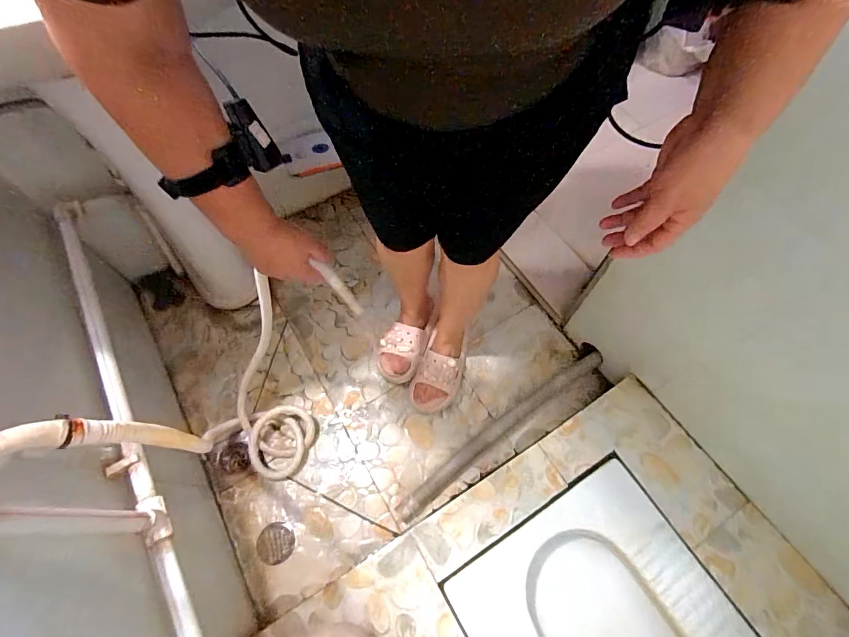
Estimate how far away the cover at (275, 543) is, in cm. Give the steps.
Edges: (275, 521), (275, 565)
Physical span ≈ 8.9 cm
Span in the image = 565 - 521 = 44 px
Focal length ≈ 410 px
Depth = focal length × physical span / span in the image = 410 × 8.9 / 44 = 82.9 cm
